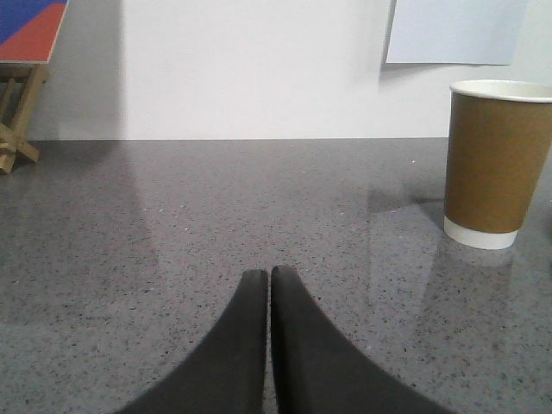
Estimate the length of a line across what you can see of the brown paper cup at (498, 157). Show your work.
Real size: about 14.5 cm
Endpoints: (494, 248), (503, 81)
Size in the image = sqrt((503 - 494)^2 + (248 - 81)^2) = 167 px
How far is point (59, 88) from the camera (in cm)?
63.7
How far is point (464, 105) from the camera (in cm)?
33.7
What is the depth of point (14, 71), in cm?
56.0
